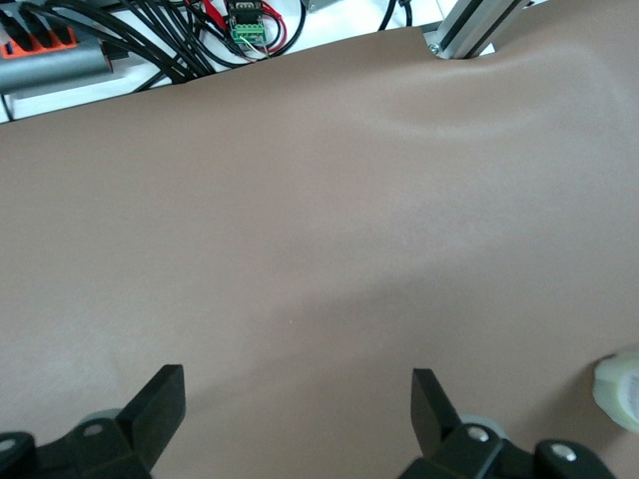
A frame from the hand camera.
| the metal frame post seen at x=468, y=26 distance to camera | 365 millimetres. |
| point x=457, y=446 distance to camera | 99 millimetres. |
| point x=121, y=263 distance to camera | 336 millimetres. |
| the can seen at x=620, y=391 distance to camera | 355 millimetres. |
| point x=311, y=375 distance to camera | 349 millimetres. |
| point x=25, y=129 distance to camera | 338 millimetres. |
